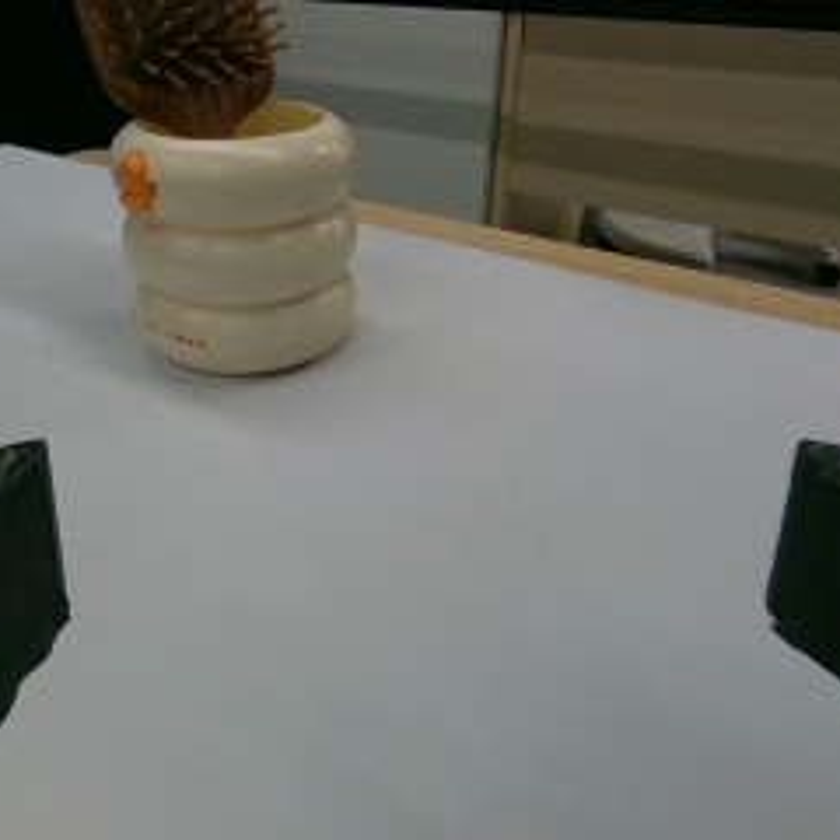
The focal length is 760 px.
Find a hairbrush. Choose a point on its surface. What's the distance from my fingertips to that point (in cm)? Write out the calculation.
Where the fingertips would meet: at (404, 477), depth ≈ 11.2 cm
Hairbrush: at (180, 50), depth ≈ 29.9 cm
Forward = object depth − fingertip depth = 29.9 − 11.2 = 18.7 cm
Right of the fingertips ≈ -7.4 cm
Down from the fingertips ≈ -15.5 cm
Straight-line distance = √(forward² + right² + down²) = √(18.7² + (-7.4)² + (-15.5)²) = 25.4 cm
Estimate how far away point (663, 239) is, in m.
1.854
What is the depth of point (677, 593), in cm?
22.8
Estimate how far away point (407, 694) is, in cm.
19.9
